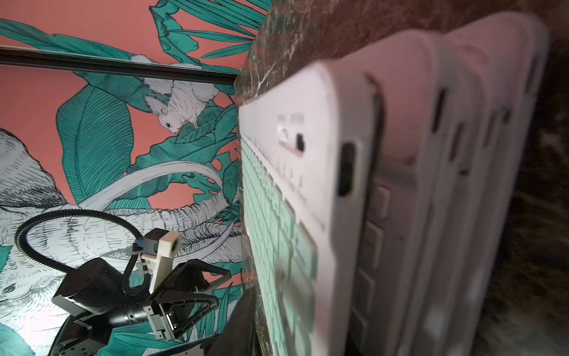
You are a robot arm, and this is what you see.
Question: Taking depth into account, what's the distance between the surface at x=223, y=298 and the surface at x=180, y=145, in cm?
Answer: The straight-line distance between the surface at x=223, y=298 and the surface at x=180, y=145 is 62.2 centimeters.

Question: Given the surface at x=53, y=44 and the surface at x=138, y=340, return the one closer to the camera.
Answer: Looking at the surface at x=53, y=44 and the surface at x=138, y=340, what sits nearer the lens is the surface at x=53, y=44.

Question: The surface at x=142, y=126 — depth, in cm?
Answer: The surface at x=142, y=126 appears at a camera distance of 66.4 centimeters.

Question: If I'm looking through this camera, how far away is the surface at x=223, y=298, in cm?
Answer: In camera coordinates, the surface at x=223, y=298 has a depth of 86.7 centimeters.

Question: Judging from the image, how far is the surface at x=142, y=126 from the surface at x=53, y=44, in cm?
Answer: The surface at x=142, y=126 and the surface at x=53, y=44 sit about 25.0 centimeters from each other.

Question: depth of the surface at x=180, y=145
(in cm)
Answer: The distance from the camera to the surface at x=180, y=145 is 71.1 centimeters.

